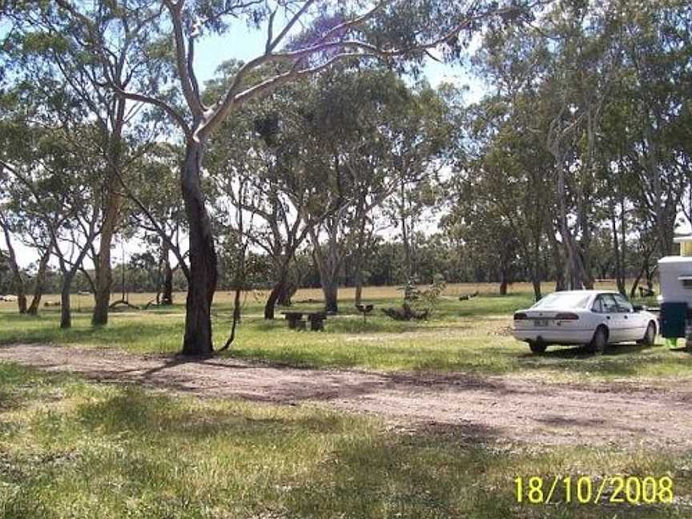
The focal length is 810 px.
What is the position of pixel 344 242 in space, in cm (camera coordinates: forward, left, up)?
(4591, 7, 98)

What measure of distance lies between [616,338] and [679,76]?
2167 centimetres

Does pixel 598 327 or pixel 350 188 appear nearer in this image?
pixel 598 327

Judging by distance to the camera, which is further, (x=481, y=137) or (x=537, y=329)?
(x=481, y=137)

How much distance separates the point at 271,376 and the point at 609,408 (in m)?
6.43

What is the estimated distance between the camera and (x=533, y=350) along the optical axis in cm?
1902

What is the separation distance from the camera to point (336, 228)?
43.8m

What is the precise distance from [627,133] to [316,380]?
31588mm

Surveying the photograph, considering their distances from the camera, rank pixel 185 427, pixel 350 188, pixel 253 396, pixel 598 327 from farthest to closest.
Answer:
pixel 350 188, pixel 598 327, pixel 253 396, pixel 185 427

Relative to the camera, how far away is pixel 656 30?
34625mm

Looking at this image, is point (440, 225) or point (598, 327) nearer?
point (598, 327)

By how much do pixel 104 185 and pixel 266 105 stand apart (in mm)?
7542

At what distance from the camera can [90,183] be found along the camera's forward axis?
99.1 feet

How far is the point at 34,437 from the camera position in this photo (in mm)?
8391

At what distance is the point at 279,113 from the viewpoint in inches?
1289

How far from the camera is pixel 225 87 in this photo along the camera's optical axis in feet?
114

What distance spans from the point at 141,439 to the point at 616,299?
549 inches

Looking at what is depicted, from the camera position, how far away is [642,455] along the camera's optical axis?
742cm

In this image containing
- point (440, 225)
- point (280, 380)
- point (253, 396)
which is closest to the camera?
point (253, 396)

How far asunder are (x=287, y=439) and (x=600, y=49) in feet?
94.3

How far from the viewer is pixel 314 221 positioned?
36.7 meters

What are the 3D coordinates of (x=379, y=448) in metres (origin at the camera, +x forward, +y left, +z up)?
(7.73, -0.32, -1.81)

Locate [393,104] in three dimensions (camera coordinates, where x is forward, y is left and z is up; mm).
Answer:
(30109, -1775, 5774)
